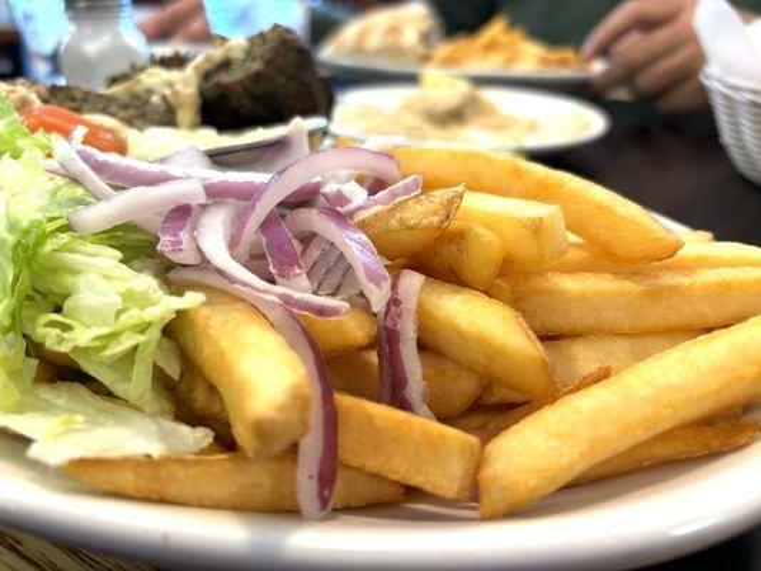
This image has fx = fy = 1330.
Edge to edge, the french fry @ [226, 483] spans 1.4 centimetres.
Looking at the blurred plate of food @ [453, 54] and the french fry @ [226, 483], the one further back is the blurred plate of food.
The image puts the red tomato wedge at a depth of 48.1 centimetres.
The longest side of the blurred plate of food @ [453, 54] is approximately 22.3 centimetres.
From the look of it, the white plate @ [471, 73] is 96.0 centimetres from the camera.
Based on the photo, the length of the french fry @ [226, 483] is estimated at 8.5 centimetres.
